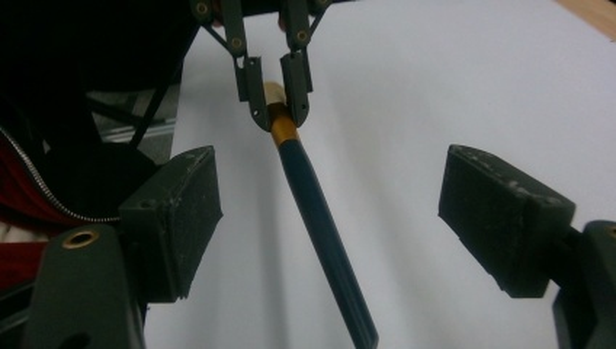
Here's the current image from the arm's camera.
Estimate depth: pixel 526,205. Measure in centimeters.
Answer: 7.3 centimeters
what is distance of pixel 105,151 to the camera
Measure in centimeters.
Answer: 33.5 centimeters
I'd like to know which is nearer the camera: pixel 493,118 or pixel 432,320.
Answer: Pixel 432,320
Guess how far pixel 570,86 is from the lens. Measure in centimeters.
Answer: 31.8 centimeters
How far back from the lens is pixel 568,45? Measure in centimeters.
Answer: 36.0 centimeters
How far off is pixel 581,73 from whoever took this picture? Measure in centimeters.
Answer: 32.8 centimeters
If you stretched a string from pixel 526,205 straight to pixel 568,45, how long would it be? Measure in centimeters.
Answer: 41.1 centimeters
